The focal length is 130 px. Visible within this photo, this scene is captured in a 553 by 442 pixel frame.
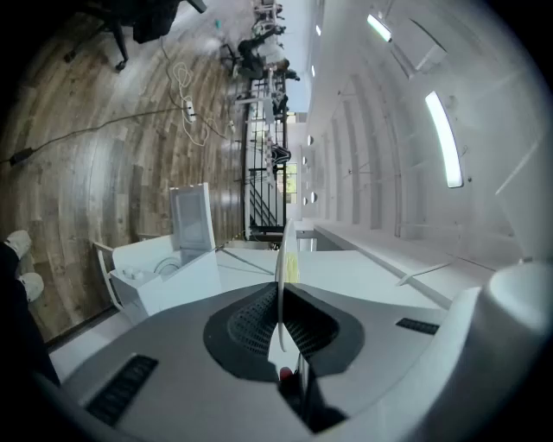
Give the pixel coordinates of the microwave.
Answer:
[164,274]

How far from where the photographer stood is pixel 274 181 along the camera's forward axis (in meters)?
2.532

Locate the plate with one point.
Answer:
(281,279)

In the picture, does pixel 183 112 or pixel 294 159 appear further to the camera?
pixel 294 159

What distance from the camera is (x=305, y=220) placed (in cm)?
545.9

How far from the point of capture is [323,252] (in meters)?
1.714

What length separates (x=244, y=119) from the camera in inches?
105.43

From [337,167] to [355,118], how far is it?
72.98 inches

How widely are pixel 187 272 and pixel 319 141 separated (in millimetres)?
6069

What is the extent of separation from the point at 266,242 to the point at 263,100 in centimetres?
306.8

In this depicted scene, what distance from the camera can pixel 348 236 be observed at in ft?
8.369

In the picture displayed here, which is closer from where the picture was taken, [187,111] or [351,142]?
[187,111]

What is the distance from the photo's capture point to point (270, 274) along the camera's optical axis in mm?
1115

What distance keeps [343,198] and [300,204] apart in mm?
1720

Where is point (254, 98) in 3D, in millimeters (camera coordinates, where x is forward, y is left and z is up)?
(2028, 464, 2408)

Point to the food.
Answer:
[294, 266]

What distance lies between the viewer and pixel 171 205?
60.1 centimetres

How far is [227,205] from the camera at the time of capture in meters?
2.196

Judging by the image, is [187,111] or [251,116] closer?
[187,111]

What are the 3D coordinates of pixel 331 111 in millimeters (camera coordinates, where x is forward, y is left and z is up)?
(4059, -2107, 4248)
